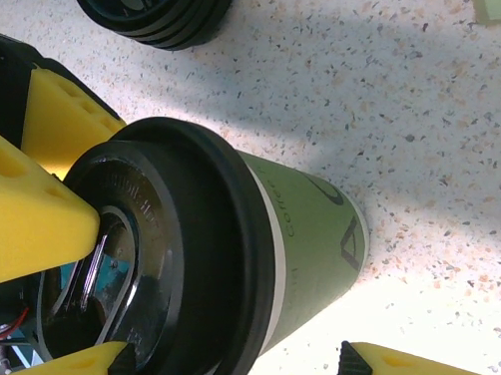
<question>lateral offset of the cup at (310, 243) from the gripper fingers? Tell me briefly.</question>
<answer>From here, 0.024 m right.</answer>
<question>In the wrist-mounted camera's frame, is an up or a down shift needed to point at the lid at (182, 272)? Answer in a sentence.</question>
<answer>Shift up.</answer>
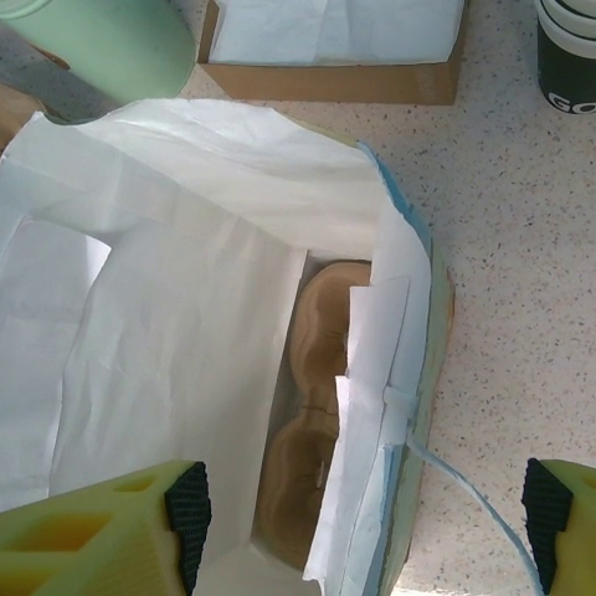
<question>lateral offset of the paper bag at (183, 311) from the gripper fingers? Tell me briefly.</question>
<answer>From here, 0.092 m left.</answer>
